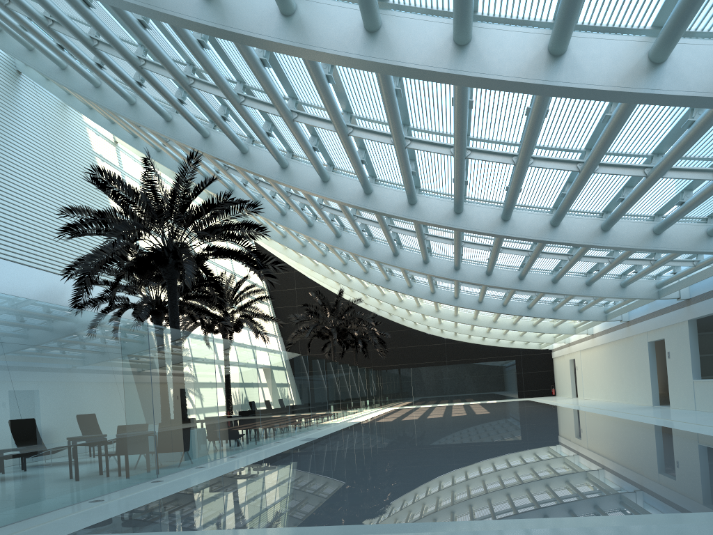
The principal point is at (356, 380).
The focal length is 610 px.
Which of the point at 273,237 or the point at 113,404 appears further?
the point at 273,237

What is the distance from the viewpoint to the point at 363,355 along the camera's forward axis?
1727 inches

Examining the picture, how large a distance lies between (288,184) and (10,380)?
7.61m

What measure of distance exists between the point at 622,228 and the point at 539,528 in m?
8.74

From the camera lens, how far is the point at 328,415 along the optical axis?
24324mm

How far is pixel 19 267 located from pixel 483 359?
31144 mm

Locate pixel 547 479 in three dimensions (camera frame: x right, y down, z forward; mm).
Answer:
(2395, 1241, 7606)

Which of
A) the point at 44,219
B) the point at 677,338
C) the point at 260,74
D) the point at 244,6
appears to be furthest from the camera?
the point at 44,219

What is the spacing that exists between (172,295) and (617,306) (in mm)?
15518

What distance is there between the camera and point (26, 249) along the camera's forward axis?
18.3 meters

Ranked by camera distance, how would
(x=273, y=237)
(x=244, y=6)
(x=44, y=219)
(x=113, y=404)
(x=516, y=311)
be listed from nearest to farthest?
(x=244, y=6) → (x=113, y=404) → (x=44, y=219) → (x=516, y=311) → (x=273, y=237)

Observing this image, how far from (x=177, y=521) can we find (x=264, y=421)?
9617 mm

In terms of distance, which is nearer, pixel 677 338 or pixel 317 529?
pixel 317 529

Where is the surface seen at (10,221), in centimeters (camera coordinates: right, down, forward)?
(-1024, -472, 1798)

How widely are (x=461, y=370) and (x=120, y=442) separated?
112 feet

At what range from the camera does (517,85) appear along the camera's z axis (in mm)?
6213

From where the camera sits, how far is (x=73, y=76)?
45.0 feet

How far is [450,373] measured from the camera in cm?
4160

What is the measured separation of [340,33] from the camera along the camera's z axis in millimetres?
6437

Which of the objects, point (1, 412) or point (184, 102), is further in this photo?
point (184, 102)

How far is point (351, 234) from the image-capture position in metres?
18.8

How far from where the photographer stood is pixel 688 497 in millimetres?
5938

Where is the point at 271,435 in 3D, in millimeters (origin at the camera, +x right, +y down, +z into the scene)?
(-2335, 1523, 16754)
